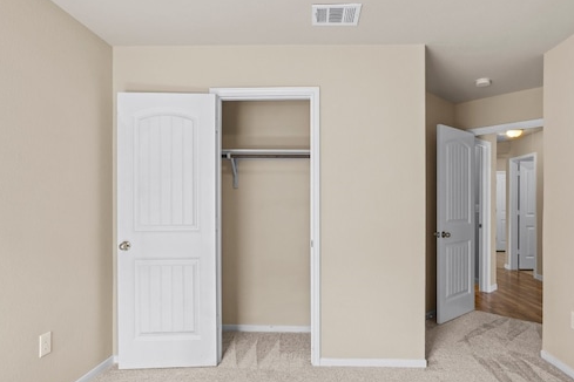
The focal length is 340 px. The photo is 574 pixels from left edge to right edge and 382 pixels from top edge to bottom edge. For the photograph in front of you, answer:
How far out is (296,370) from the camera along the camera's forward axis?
8.32ft

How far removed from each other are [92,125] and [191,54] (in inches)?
36.0

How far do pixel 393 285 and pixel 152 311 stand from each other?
186cm

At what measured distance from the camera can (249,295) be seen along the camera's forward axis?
3441 millimetres

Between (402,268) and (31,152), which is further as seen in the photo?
(402,268)

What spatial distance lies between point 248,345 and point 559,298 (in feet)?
8.44

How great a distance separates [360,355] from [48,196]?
240cm

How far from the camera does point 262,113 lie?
3476 millimetres

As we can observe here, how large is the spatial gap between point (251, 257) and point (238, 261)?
14 cm

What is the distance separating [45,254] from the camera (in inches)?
85.7

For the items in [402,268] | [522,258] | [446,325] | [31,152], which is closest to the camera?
[31,152]

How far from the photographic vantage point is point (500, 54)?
2765 millimetres

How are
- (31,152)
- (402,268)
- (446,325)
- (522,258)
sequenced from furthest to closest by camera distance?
(522,258)
(446,325)
(402,268)
(31,152)

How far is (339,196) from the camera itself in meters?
2.64

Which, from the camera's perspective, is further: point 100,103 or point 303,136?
point 303,136

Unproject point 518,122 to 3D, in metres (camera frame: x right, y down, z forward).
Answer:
(2.55, -0.75, 3.64)

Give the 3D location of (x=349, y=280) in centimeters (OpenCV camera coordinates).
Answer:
(49, 70, 262)

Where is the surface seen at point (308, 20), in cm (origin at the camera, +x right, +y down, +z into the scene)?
(15, -114, 235)

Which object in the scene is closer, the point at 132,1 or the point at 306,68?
the point at 132,1

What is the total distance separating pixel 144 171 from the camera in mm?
2686

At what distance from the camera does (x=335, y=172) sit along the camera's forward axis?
2652 millimetres

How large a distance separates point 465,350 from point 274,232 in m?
2.01

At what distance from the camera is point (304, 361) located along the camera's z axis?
2.68 metres
